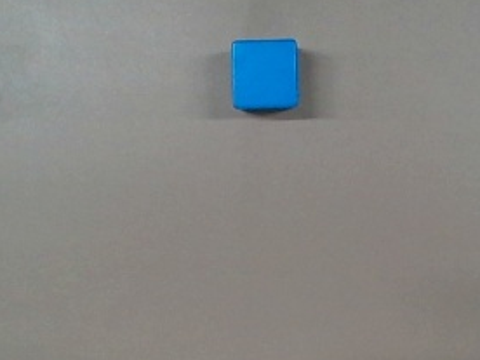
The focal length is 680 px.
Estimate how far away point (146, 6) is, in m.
0.546
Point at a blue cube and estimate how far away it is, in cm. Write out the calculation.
Location: (263, 63)
Endpoints: (265, 40), (265, 110)
Span in pixels = 110 - 40 = 70 px
Actual span: about 5.0 cm
Depth = focal length * actual span / span in pixels = 680 * 5.0 / 70 = 48.6 cm
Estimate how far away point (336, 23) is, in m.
0.540
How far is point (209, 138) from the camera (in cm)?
56.5
